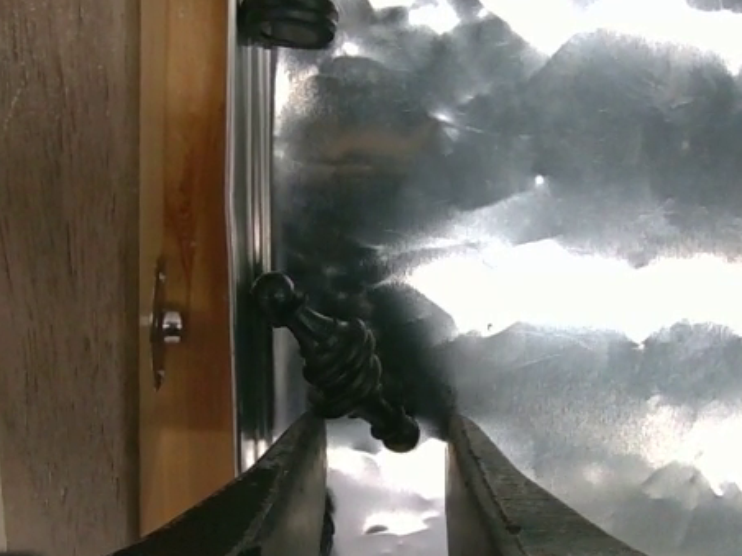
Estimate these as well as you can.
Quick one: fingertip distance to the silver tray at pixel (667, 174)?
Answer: 76 millimeters.
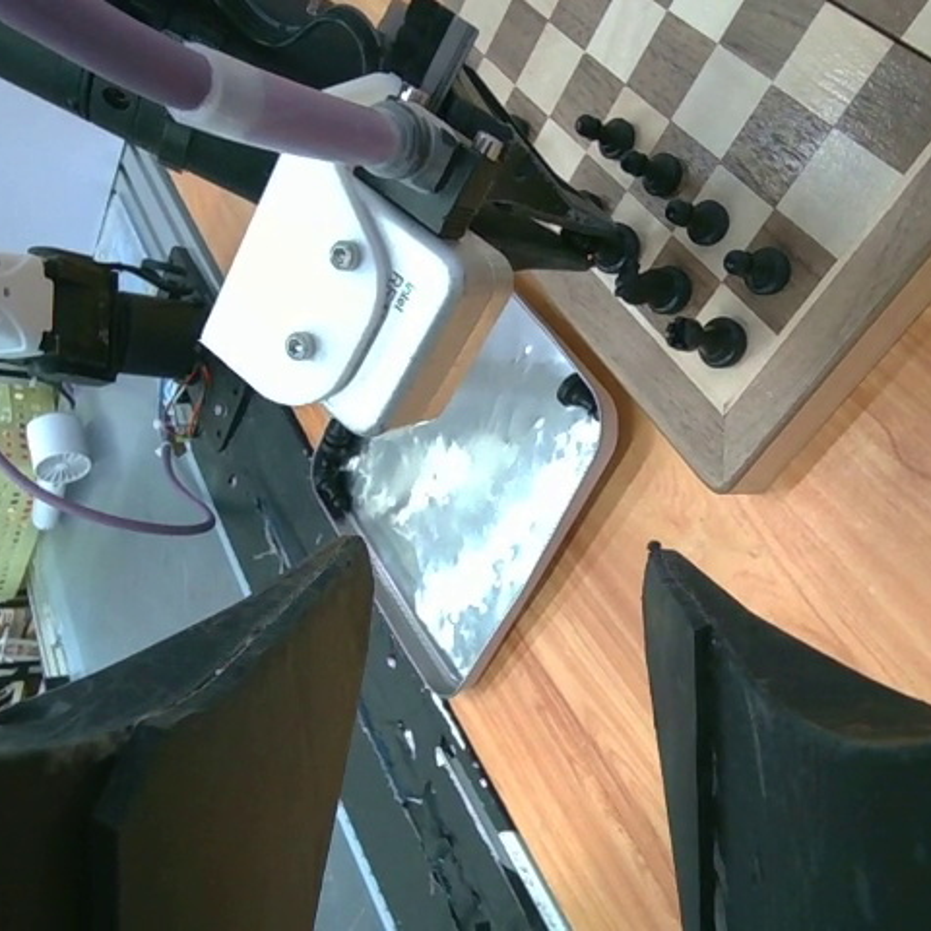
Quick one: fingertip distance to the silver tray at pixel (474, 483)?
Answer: 265 millimeters.
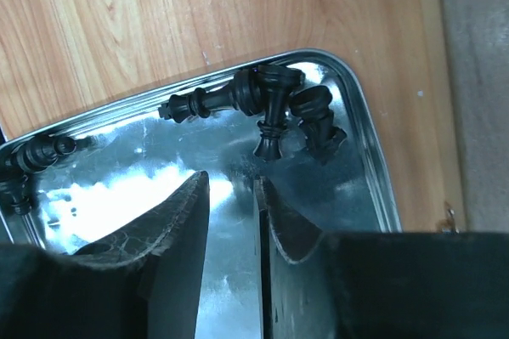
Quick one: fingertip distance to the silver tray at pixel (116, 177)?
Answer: 65 millimeters.
